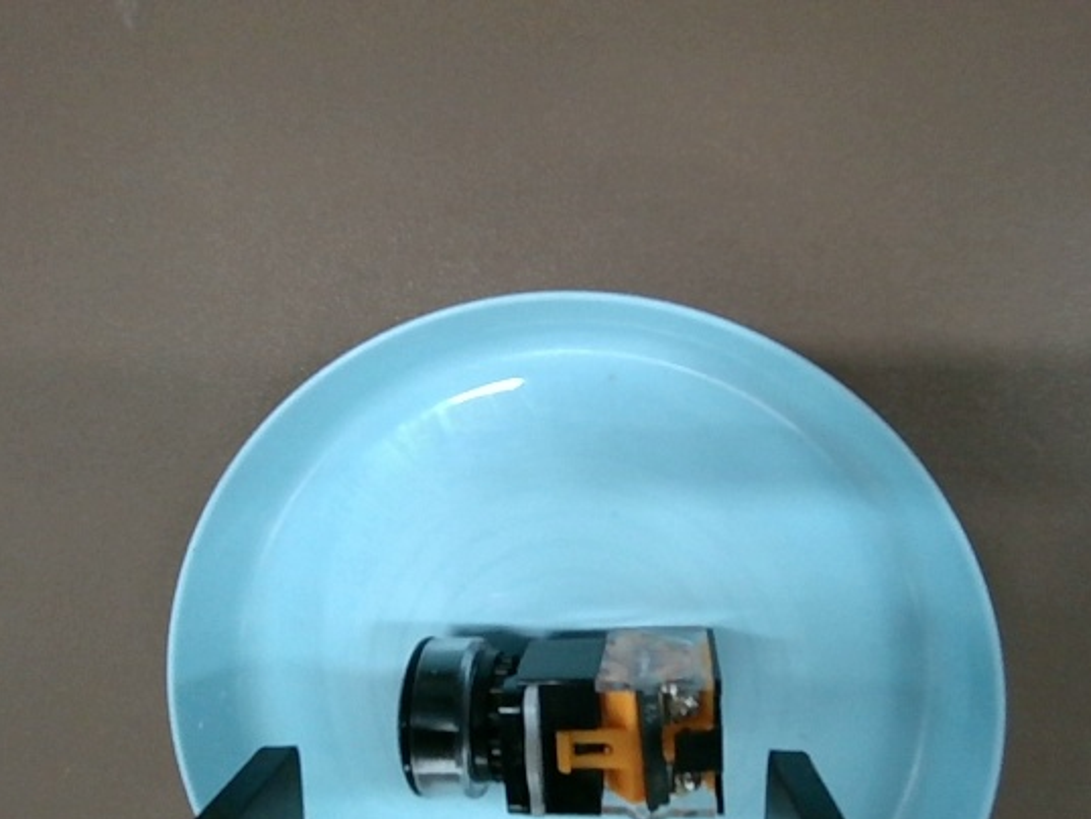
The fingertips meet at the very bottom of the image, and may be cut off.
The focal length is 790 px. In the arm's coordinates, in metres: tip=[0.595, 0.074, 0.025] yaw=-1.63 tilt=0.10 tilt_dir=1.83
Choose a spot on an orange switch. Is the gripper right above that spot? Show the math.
Orange switch: at (567, 726)
Spot straight below the gripper: (534, 794)
Gap right in the picture ≈ 0.008 m
Gap up in the picture ≈ 0.018 m
Picture right, in the arm's axes = (cos(yaw), sin(yaw)) = (cos(-1.63), sin(-1.63)) = (-0.059, -0.998)
Picture up, in the arm's axes = (-sin(yaw), cos(yaw)) = (0.998, -0.059)
Move = gap right · picture right + gap up · picture up = 0.008 · (-0.059, -0.998) + 0.018 · (0.998, -0.059) = (0.017, -0.009) m
Target = tip + move = (0.595, 0.074) + (0.017, -0.009) = (0.612, 0.065) m
Distance to move = √(0.017² + (-0.009)²) = 0.019 m
Lined up (within 0.02 m)? 0.019 < 0.02, so yes
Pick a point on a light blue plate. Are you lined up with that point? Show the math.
Light blue plate: at (334, 509)
Spot straight below the gripper: (534, 794)
Gap right in the picture ≈ -0.049 m
Gap up in the picture ≈ 0.058 m
Picture right, in the arm's axes = (cos(yaw), sin(yaw)) = (cos(-1.63), sin(-1.63)) = (-0.059, -0.998)
Picture up, in the arm's axes = (-sin(yaw), cos(yaw)) = (0.998, -0.059)
Move = gap right · picture right + gap up · picture up = -0.049 · (-0.059, -0.998) + 0.058 · (0.998, -0.059) = (0.061, 0.045) m
Target = tip + move = (0.595, 0.074) + (0.061, 0.045) = (0.656, 0.119) m
Distance to move = √(0.061² + 0.045²) = 0.076 m
Lined up (within 0.02 m)? 0.076 ≥ 0.02, so no
